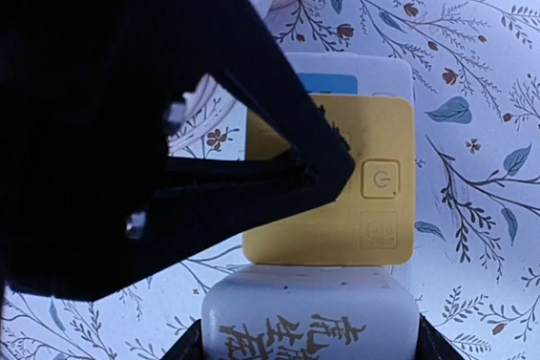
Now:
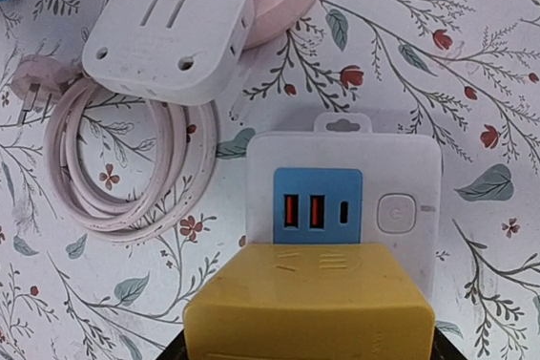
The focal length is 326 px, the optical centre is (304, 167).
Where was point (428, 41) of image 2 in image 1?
[401, 10]
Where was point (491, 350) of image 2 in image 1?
[472, 257]
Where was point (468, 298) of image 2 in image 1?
[445, 202]
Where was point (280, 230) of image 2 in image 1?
hidden
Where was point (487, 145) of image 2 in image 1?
[447, 82]
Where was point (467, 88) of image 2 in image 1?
[430, 42]
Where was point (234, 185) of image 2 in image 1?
hidden
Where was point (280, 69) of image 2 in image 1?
[293, 24]
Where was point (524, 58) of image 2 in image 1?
[474, 25]
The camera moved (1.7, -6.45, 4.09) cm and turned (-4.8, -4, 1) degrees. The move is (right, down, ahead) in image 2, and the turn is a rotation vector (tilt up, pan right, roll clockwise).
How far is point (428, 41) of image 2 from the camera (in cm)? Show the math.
Match in image 1: (401, 10)
Lens distortion: too large to triangulate
Depth ~ 15.0 cm
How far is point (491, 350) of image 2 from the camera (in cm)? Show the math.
Match in image 1: (472, 257)
Lens distortion: too large to triangulate
Depth ~ 14.7 cm
